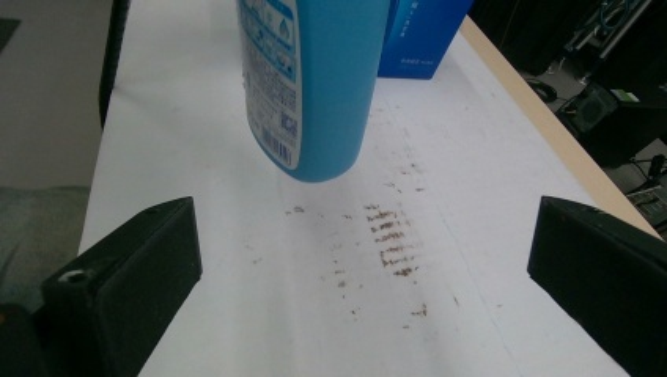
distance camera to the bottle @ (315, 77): 138 mm.
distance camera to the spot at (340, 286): 265 mm.
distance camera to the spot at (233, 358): 221 mm.
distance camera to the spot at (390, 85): 442 mm.
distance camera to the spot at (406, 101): 428 mm.
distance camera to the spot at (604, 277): 70 mm.
